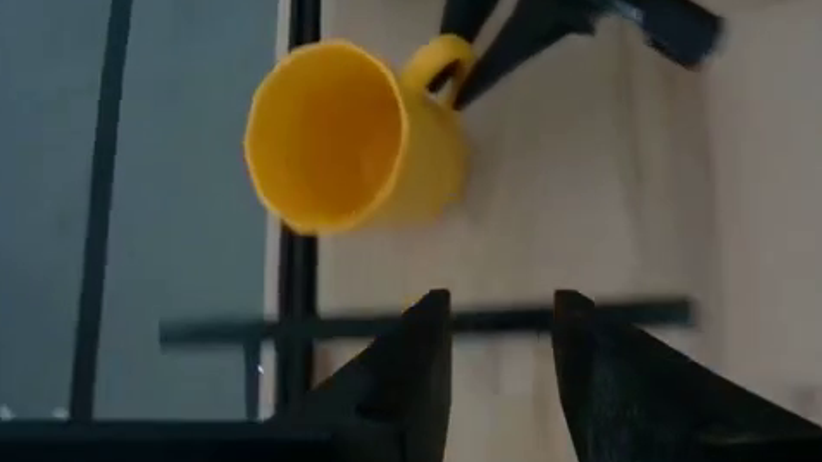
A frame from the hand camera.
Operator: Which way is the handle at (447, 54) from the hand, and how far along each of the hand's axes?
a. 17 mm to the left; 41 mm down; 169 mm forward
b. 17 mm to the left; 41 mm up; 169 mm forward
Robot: b
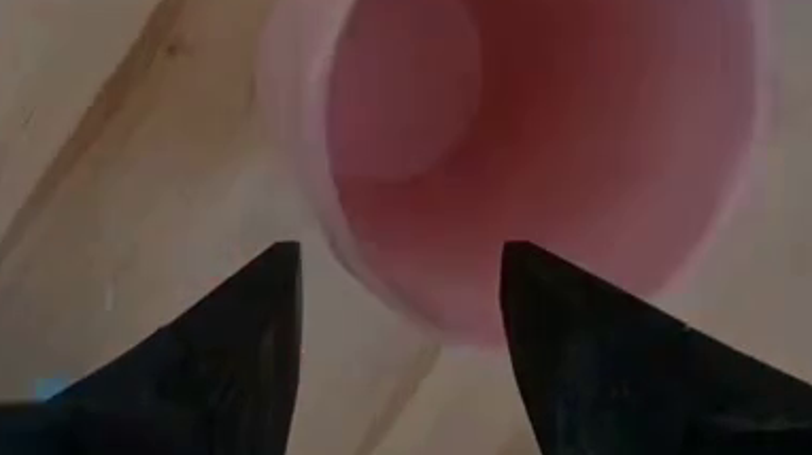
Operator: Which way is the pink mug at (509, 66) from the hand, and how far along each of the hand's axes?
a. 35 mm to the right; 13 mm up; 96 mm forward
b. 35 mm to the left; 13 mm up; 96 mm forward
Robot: a
